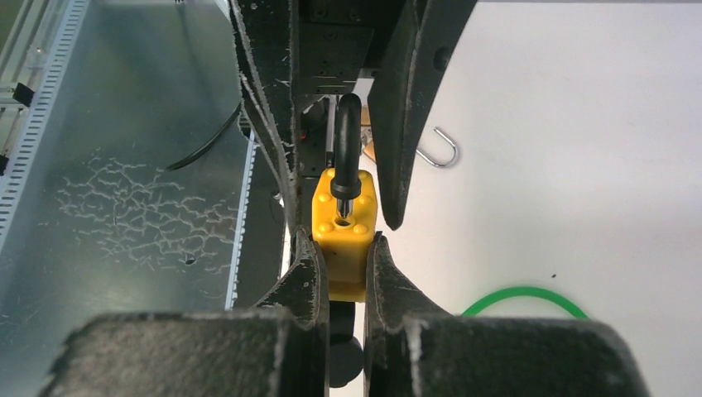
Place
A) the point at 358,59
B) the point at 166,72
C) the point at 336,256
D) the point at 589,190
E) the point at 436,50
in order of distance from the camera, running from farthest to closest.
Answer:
1. the point at 166,72
2. the point at 589,190
3. the point at 358,59
4. the point at 436,50
5. the point at 336,256

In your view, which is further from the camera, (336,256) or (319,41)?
(319,41)

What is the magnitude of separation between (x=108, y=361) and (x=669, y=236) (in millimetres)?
641

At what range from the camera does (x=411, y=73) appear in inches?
5.56

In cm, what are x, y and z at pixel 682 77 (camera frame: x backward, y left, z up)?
(-56.5, -52.4, 19.4)

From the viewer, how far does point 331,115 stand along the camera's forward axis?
54.0cm

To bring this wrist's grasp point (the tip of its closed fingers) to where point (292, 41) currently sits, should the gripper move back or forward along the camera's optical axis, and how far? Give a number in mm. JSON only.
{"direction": "back", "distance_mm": 23}

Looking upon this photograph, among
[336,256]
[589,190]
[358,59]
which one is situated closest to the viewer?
[336,256]

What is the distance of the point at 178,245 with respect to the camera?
19.43 inches

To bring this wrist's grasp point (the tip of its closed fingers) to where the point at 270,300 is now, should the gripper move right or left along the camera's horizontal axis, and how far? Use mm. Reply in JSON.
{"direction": "left", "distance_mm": 17}

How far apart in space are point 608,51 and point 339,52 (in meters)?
0.62

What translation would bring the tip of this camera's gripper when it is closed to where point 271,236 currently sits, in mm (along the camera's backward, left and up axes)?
(-344, 113, -36)

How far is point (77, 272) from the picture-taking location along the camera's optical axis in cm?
48.4

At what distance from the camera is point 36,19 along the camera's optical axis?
2.073 feet

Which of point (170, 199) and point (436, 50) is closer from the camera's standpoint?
point (436, 50)

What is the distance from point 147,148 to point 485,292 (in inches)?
20.99

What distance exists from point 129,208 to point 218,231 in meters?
0.14

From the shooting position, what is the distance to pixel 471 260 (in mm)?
480

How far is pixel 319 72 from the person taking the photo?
176 mm

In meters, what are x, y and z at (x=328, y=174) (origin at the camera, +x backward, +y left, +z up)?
(-0.137, 0.010, 0.009)

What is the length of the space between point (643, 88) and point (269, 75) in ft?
2.18

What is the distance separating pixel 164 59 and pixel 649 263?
79.4cm

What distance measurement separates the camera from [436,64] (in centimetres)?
14.2

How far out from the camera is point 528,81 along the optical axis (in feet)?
1.87

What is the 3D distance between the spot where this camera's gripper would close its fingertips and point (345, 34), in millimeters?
88

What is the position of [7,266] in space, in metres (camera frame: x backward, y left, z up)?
(-0.489, 0.480, -0.094)

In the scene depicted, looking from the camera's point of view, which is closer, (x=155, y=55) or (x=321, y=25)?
(x=321, y=25)
